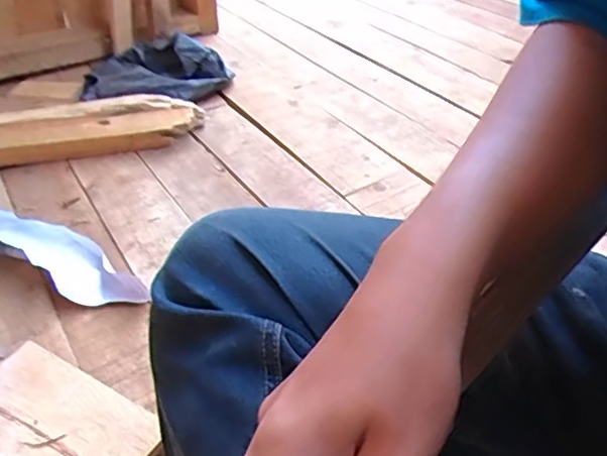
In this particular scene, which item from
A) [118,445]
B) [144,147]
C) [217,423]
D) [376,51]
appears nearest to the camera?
[217,423]

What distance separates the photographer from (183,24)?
47.99 inches

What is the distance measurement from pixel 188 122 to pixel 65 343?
431mm

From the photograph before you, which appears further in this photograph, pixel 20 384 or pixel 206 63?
pixel 206 63

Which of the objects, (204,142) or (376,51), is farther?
(376,51)

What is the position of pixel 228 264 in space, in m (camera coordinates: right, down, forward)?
(-0.045, 0.022, 0.366)

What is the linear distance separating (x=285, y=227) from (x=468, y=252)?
16.2 cm

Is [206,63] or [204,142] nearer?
[204,142]

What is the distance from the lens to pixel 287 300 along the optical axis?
1.136 feet

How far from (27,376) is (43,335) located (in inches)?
2.42

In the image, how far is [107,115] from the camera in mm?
907

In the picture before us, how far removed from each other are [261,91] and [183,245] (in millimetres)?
681

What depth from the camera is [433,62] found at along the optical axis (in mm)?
1107

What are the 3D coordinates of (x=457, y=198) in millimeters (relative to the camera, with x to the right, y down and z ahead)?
(65, -13, 255)

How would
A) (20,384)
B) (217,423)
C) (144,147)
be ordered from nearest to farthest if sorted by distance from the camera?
(217,423), (20,384), (144,147)

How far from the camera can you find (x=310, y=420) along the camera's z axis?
218 millimetres

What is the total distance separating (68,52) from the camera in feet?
3.972

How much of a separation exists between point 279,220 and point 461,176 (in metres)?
0.151

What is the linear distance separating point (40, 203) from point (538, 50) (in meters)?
0.685

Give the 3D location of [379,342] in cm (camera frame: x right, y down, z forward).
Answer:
(2.8, 4.3, 22.6)

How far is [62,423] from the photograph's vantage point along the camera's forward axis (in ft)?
1.634

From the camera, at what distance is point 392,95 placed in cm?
101.1

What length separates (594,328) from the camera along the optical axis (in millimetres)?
343
